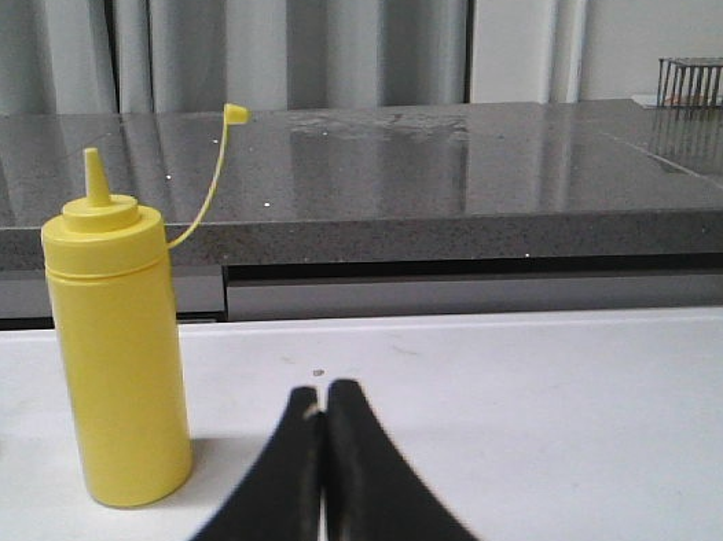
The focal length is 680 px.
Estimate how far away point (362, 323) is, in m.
0.591
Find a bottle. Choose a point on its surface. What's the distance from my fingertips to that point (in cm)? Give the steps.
Where the fingertips would meet: at (341, 434), depth ≈ 11.7 cm
Bottle: at (106, 254), depth ≈ 32.1 cm
Ahead = object depth − fingertip depth = 32.1 − 11.7 = 20.4 cm
Right of the fingertips ≈ -10.6 cm
Down from the fingertips ≈ -2.9 cm
Straight-line distance = √(ahead² + right² + down²) = √(20.4² + (-10.6)² + (-2.9)²) = 23.2 cm
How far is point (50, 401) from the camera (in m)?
0.495
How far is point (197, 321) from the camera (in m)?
0.614
